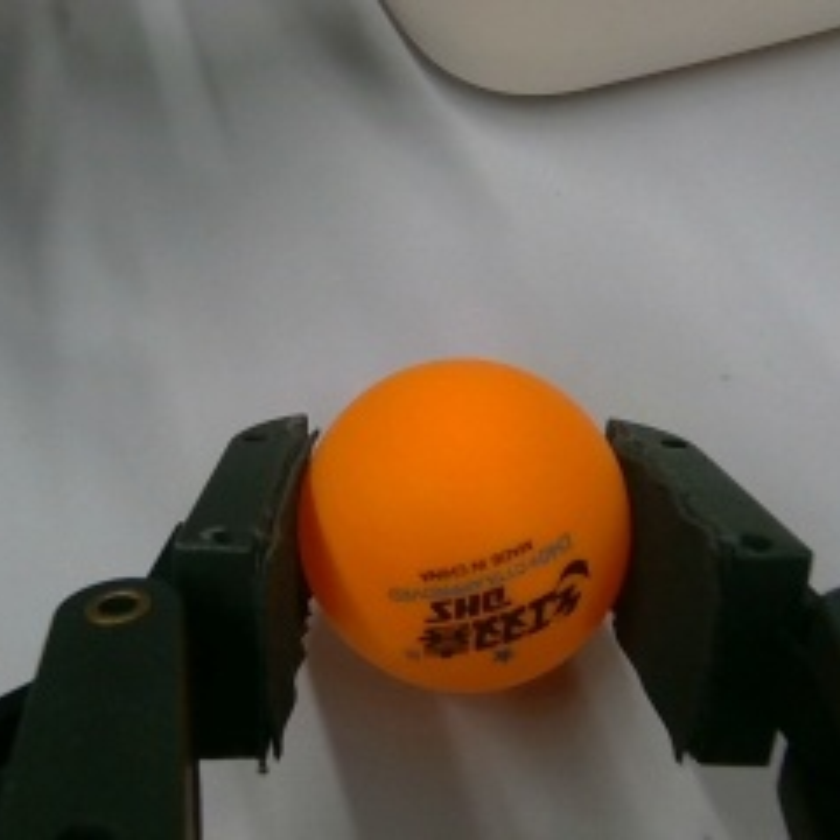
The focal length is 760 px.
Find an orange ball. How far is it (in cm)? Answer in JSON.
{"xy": [463, 526], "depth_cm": 6.5}
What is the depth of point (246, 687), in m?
0.068
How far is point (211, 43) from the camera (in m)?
0.186
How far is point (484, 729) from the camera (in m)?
0.107
